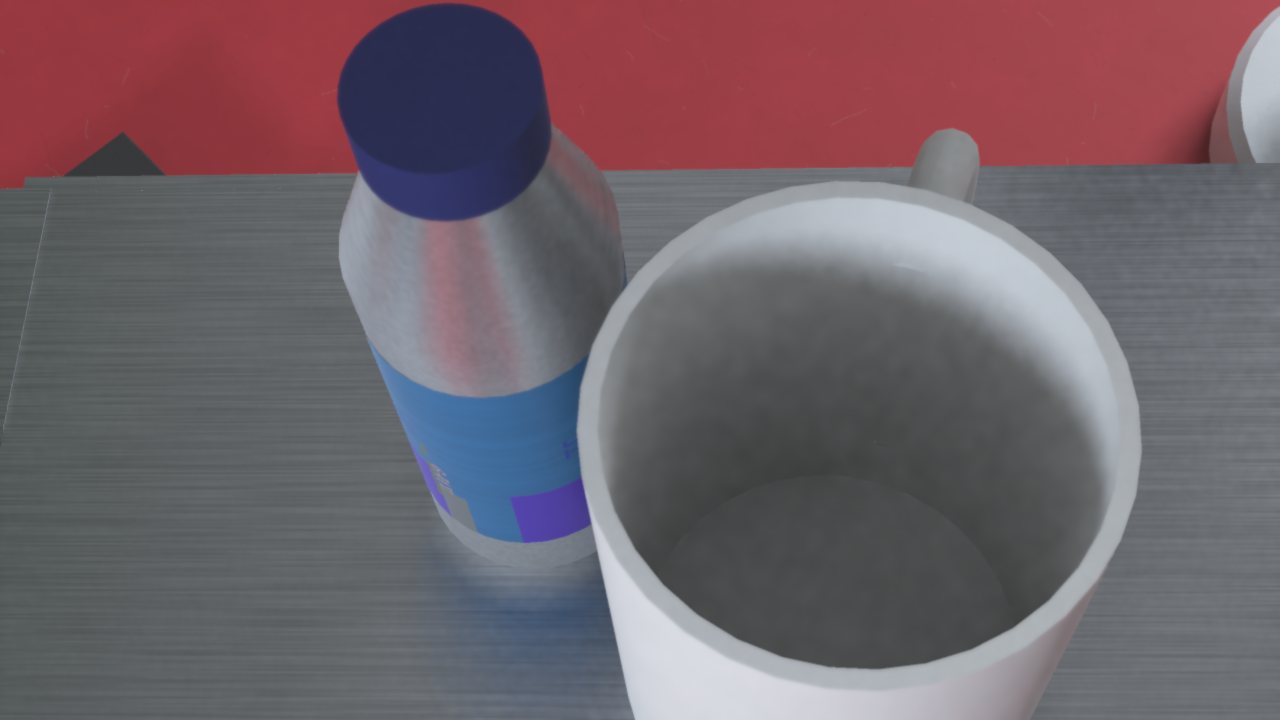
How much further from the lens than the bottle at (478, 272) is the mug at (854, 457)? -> 89 mm.
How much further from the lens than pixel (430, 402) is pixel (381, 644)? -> 61 mm.
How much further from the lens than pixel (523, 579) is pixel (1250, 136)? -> 256 mm.
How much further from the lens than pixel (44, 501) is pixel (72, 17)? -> 339 mm.
